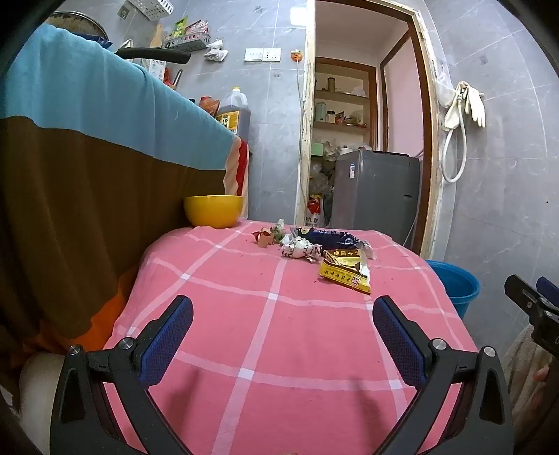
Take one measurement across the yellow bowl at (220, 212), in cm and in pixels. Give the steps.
Actual span ~ 12.3 cm
Opposite edges: (184, 211), (241, 211)
Span in pixels = 241 - 184 = 57 px
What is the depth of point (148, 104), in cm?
18.3
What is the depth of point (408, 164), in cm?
121.7
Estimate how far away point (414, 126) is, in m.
1.26
